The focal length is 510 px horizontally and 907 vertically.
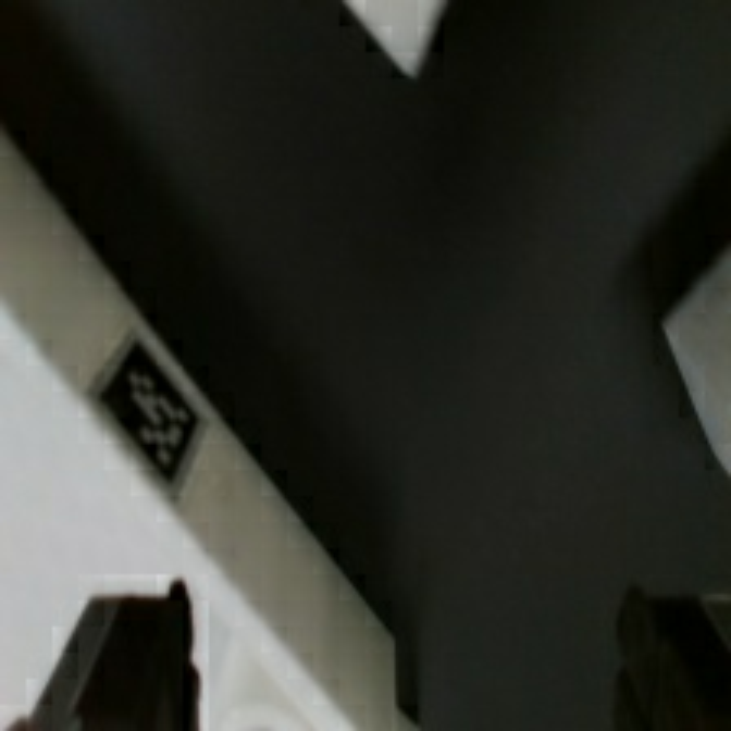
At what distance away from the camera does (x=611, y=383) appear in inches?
5.67

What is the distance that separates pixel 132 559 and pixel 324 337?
67 millimetres

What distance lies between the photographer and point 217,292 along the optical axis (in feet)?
0.46

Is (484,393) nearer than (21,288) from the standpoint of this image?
No

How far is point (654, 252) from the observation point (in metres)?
0.14

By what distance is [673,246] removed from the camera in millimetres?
135

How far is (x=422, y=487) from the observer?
0.495ft

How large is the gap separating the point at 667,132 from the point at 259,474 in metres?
0.12

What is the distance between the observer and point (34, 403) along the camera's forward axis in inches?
5.45

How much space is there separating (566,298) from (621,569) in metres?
0.05

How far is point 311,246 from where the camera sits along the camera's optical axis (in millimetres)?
136

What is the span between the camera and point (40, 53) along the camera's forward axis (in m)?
0.13

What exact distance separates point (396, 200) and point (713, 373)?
0.08 m

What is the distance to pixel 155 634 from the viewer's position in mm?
74

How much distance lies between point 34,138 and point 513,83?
0.394 ft

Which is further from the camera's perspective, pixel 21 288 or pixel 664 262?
pixel 664 262

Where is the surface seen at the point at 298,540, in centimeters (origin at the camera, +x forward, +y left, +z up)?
(14.8, 2.1, -2.9)

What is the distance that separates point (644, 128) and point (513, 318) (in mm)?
41

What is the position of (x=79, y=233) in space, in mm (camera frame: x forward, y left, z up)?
(135, 76, 19)

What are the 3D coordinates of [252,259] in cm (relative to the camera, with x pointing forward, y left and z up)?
(13.7, 3.1, 1.5)
